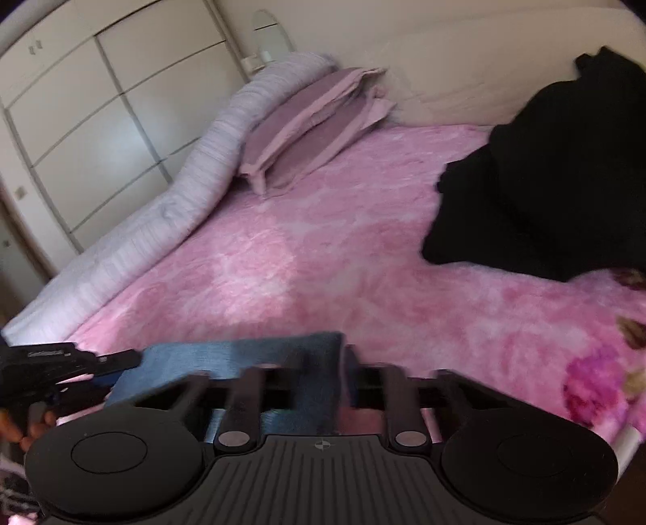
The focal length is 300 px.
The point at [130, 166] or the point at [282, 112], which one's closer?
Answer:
The point at [282, 112] is nearer the lens.
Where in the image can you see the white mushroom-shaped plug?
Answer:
I don't see a white mushroom-shaped plug.
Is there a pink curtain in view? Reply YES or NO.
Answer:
NO
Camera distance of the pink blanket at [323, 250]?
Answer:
Around 41.6 centimetres.
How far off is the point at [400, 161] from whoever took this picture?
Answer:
Around 55.0 centimetres.
